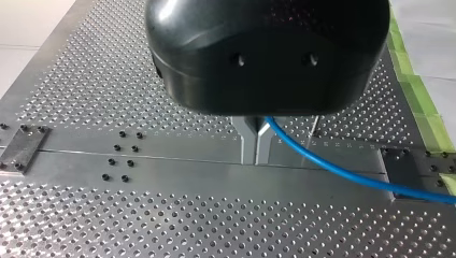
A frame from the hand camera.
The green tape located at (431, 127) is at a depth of 0.605 m.
